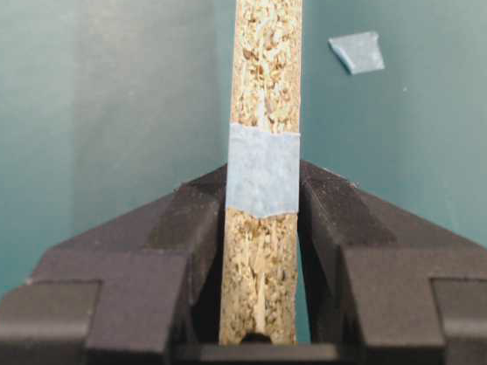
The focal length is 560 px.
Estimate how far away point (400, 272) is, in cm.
7.5
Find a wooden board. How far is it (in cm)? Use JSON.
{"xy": [263, 125], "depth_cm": 11.7}
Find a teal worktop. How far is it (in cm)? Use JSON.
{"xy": [90, 64], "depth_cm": 21.9}
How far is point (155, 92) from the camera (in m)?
0.21
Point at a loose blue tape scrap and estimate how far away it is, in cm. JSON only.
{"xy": [358, 51], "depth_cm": 21.5}
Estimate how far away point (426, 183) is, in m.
0.19
